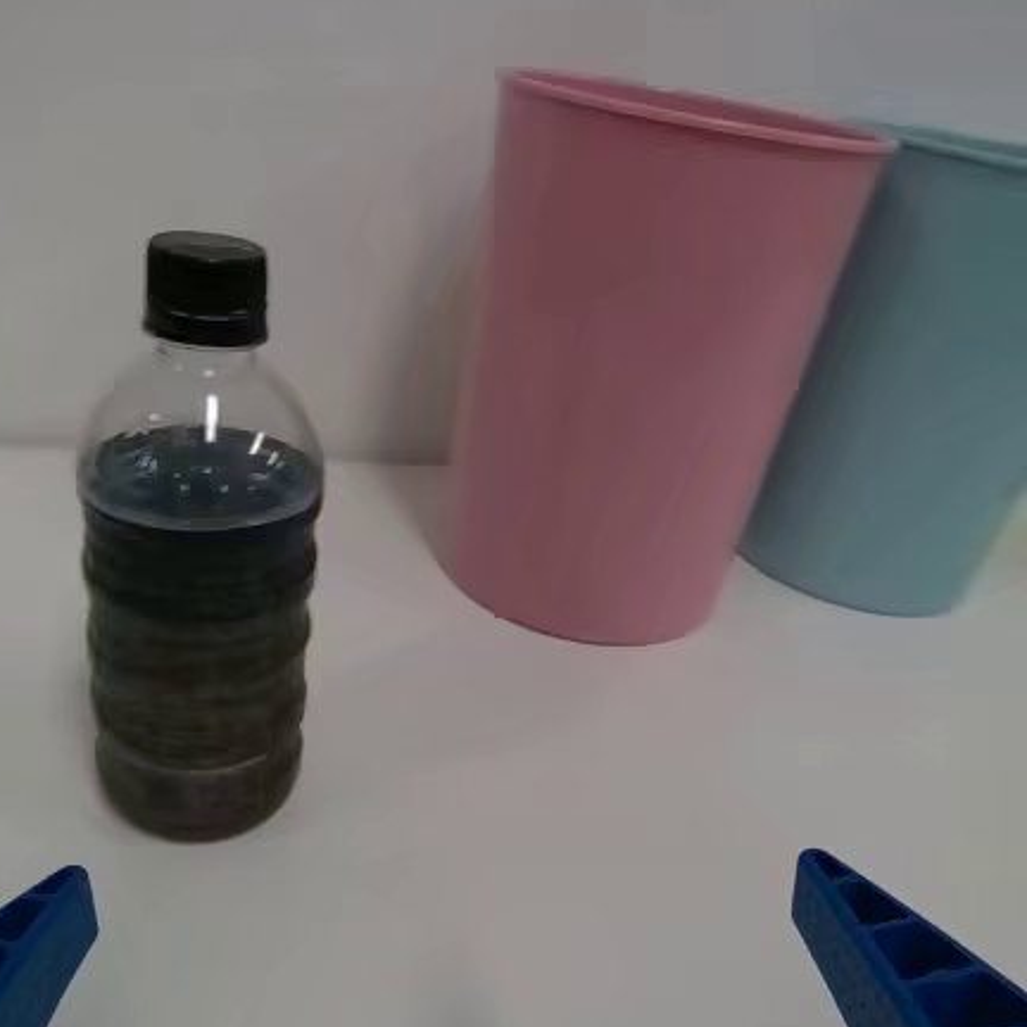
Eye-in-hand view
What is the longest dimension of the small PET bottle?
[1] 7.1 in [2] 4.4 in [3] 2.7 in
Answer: [1]
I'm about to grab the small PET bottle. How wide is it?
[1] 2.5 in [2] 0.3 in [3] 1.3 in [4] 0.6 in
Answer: [1]
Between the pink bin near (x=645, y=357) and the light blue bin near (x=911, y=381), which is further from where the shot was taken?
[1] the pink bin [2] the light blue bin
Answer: [2]
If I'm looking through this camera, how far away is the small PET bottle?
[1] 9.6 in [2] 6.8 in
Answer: [1]
